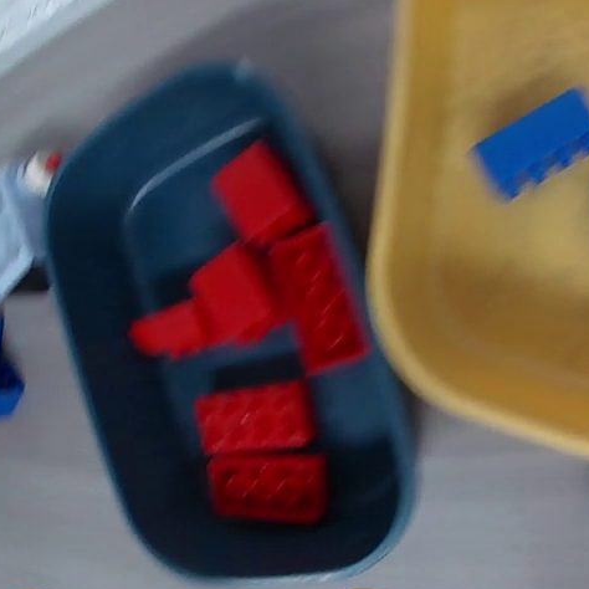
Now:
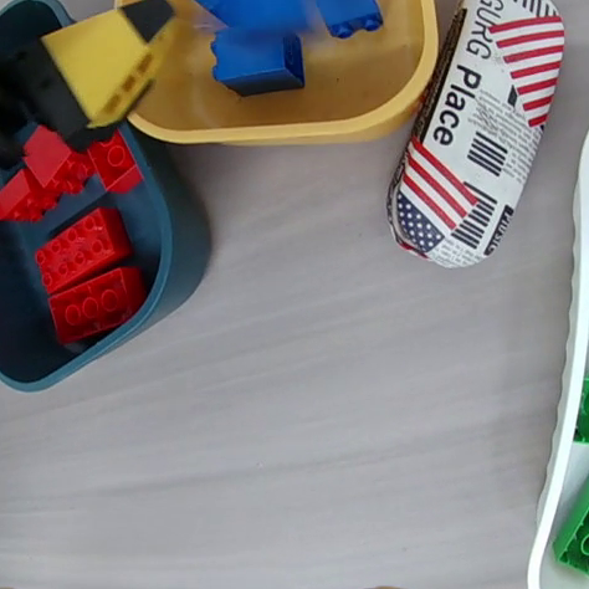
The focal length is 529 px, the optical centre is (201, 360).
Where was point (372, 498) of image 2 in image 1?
out of view
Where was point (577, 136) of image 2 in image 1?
out of view
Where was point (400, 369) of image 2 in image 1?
out of view
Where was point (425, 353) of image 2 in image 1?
out of view
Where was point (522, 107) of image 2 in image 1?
out of view
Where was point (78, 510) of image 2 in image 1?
out of view
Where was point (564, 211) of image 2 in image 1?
out of view
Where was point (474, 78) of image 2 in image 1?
out of view
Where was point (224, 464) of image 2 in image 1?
out of view
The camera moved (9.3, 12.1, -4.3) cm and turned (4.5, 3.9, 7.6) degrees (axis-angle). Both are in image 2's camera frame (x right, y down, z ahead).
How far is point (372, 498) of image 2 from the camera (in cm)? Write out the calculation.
Match in image 1: out of view, so can't triangulate
Depth by eye ≈ 27.3 cm
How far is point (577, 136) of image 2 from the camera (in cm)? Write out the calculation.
Match in image 1: out of view, so can't triangulate
Depth by eye ≈ 19.0 cm
